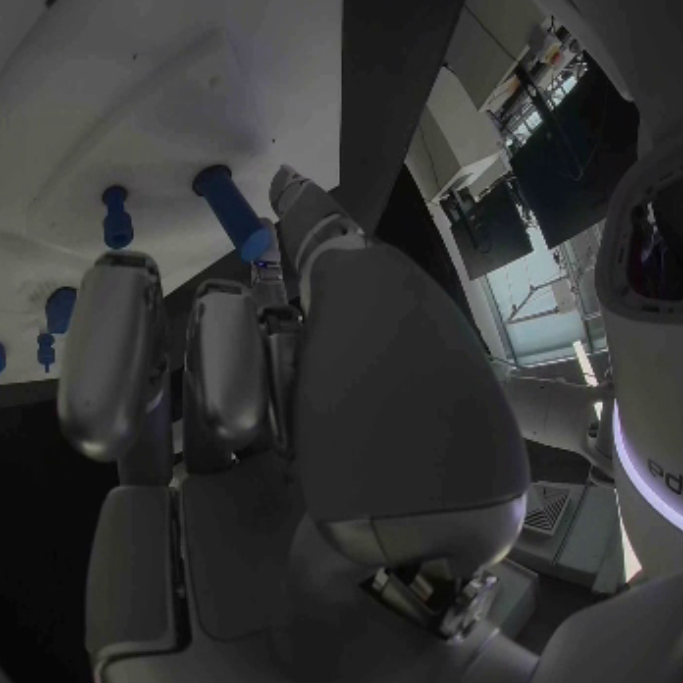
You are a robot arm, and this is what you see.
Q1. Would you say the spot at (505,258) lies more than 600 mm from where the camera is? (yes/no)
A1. Yes

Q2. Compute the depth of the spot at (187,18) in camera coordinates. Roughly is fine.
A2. 46 mm

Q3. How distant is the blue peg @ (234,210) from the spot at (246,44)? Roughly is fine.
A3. 60 mm

